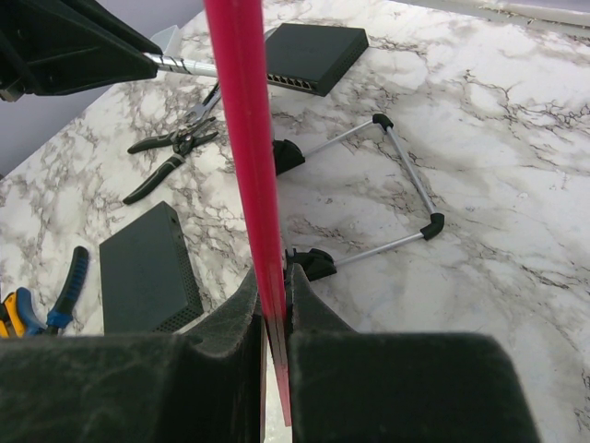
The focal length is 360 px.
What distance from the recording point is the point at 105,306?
1.247 ft

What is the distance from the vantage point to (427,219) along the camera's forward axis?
1.015 feet

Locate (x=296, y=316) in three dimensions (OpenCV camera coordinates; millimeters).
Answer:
(0, 23, 90)

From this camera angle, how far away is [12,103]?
0.724m

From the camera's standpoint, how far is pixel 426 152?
347mm

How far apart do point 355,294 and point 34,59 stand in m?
0.283

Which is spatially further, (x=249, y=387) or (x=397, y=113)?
(x=397, y=113)

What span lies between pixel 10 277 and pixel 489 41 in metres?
0.715

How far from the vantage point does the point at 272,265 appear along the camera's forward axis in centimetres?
7.6

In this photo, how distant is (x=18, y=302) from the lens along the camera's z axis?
464mm

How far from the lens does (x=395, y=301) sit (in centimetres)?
28.3

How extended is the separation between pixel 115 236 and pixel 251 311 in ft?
1.316

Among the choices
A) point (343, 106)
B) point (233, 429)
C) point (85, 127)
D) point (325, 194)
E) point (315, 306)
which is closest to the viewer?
point (233, 429)

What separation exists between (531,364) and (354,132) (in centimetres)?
27.2

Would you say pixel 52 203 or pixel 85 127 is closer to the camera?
pixel 52 203

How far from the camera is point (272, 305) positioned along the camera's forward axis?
91 millimetres

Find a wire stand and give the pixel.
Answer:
(410, 171)

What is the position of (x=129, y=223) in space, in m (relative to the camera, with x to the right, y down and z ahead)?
(-0.226, -0.001, 0.482)
